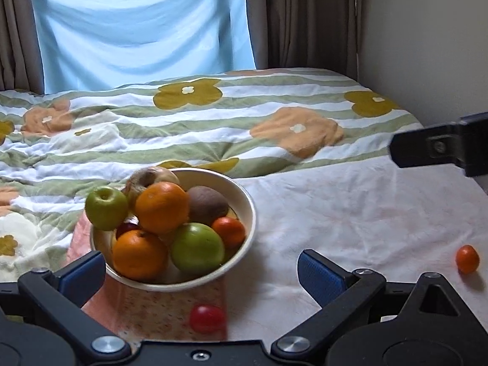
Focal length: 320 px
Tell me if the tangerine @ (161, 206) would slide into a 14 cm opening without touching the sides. Yes
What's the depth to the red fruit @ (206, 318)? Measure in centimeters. 27.5 cm
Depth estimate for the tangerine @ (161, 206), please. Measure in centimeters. 31.6 cm
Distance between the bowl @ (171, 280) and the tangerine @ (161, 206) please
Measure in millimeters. 80 mm
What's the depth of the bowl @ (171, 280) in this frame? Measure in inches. 12.6 in
